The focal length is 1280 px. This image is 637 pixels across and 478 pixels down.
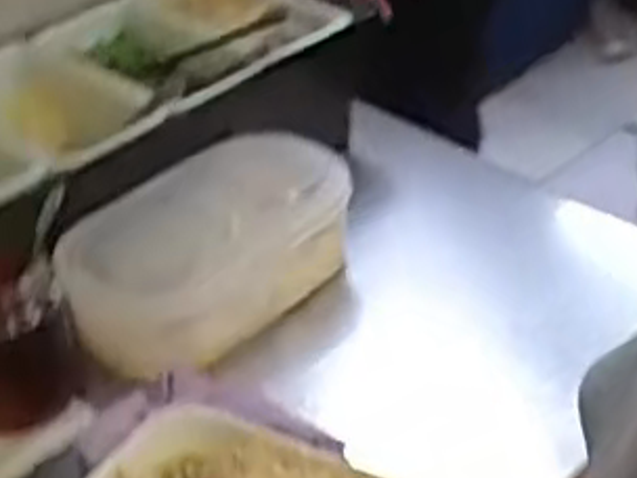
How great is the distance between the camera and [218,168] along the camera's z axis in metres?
0.685

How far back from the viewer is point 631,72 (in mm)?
1913

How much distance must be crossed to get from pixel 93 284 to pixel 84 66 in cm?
17.0

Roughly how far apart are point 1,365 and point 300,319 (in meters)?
0.164

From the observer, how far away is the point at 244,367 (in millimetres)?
687

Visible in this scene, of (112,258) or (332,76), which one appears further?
(332,76)

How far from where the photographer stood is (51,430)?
0.629 meters

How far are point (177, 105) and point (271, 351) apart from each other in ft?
0.459

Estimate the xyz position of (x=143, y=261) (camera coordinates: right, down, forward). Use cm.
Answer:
(-8.7, 1.1, 64.5)

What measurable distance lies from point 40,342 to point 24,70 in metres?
0.194

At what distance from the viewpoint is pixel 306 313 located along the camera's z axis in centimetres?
70.9

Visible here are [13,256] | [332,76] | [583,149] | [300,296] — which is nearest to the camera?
[13,256]

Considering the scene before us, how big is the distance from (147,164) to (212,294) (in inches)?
3.66

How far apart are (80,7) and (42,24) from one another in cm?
2.2

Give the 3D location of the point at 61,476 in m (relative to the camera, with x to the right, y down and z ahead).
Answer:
(-0.121, 0.113, 0.613)

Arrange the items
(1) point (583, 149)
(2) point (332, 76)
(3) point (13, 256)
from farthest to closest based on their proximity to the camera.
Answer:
1. (1) point (583, 149)
2. (2) point (332, 76)
3. (3) point (13, 256)

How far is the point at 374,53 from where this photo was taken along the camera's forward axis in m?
1.122

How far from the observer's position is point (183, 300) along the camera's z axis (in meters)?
0.637

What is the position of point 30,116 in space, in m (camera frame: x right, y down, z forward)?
(-0.151, -0.064, 0.689)

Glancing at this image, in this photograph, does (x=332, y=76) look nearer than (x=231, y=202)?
No

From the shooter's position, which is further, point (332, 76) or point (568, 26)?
point (568, 26)

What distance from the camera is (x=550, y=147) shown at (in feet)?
5.683

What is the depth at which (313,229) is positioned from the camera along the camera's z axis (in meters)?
0.676
